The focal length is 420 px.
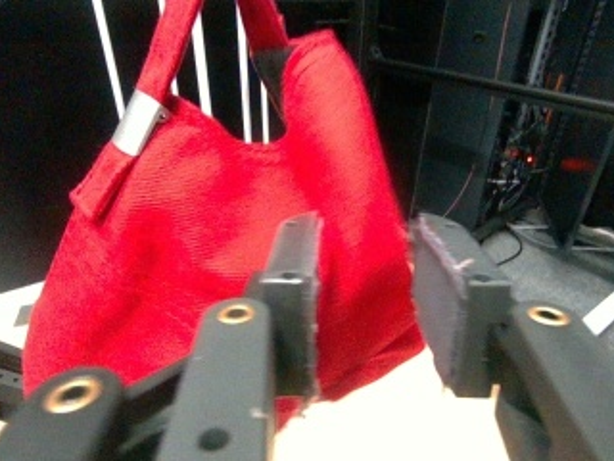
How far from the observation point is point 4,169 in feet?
2.926

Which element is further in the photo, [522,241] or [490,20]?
[522,241]

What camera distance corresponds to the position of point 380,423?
1.415 feet

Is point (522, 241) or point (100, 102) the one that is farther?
point (522, 241)

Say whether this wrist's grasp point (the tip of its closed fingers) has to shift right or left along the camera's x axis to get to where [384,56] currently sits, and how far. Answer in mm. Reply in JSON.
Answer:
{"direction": "right", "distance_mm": 269}

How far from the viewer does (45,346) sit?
0.162m

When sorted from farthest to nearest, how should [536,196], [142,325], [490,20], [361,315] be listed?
[536,196]
[490,20]
[142,325]
[361,315]

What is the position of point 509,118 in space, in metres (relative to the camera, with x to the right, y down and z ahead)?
(0.850, -0.471, 1.706)

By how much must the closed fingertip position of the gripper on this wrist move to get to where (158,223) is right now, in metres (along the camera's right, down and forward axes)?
(-0.066, -0.009, 0.037)

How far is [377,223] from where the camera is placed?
0.389 feet

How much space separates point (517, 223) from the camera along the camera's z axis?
2.035m

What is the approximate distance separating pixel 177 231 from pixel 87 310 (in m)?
0.045

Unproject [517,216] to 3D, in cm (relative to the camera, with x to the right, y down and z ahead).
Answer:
(103.9, -7.1, 200.9)

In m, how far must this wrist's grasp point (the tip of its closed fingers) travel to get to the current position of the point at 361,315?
0.019

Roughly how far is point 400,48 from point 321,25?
0.326m

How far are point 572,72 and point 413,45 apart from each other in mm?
813

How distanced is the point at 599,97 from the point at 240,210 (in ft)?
5.834

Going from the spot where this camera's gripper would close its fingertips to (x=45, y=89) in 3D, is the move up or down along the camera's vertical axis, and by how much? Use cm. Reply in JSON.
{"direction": "up", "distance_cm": 30.1}

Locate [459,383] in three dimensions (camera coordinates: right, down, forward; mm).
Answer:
(28, 28, 76)

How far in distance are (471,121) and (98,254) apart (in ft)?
5.208

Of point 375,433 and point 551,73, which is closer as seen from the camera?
point 375,433

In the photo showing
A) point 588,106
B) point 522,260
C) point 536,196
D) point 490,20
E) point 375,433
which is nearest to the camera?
point 375,433

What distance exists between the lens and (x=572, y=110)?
39.03 inches

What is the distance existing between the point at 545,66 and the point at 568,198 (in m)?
0.622

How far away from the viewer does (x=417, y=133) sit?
159.6 centimetres

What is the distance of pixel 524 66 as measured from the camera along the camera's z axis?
69.62 inches

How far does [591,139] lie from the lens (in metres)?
1.509
